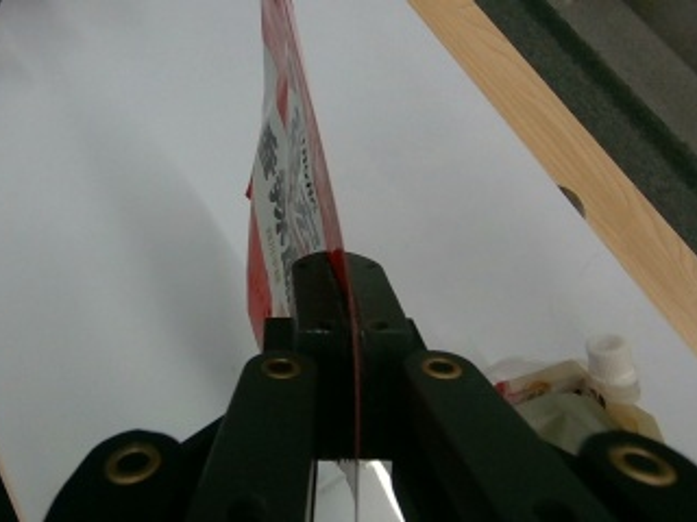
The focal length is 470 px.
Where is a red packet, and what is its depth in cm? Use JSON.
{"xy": [292, 212], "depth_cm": 15.2}
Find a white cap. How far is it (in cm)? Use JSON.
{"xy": [610, 366], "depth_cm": 20.9}
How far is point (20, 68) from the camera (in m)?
0.417
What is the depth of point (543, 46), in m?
1.297
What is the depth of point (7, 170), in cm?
38.5
